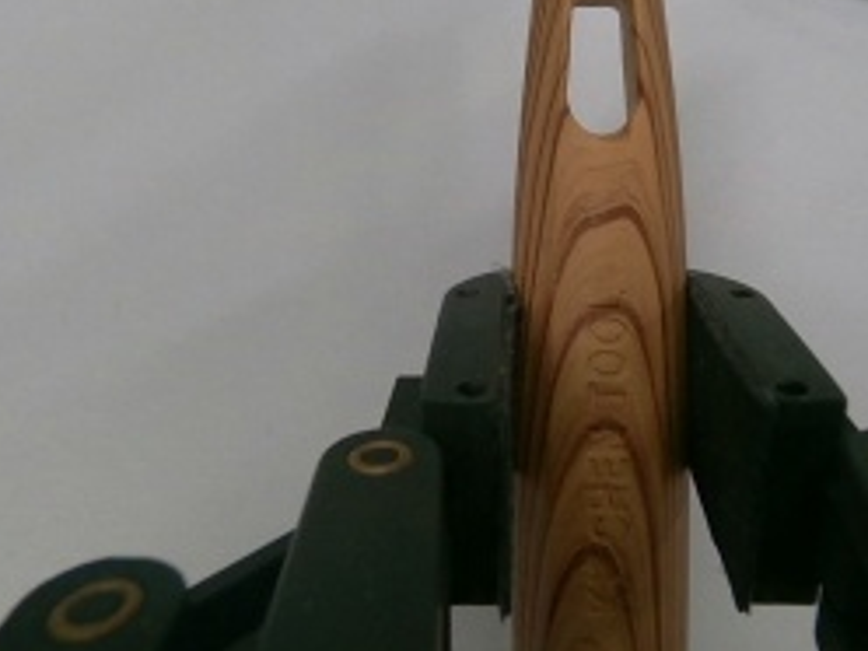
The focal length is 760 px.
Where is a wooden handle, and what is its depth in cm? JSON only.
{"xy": [600, 309], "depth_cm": 9.2}
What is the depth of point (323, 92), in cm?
14.9
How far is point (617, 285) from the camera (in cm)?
9.3
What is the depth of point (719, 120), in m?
0.149
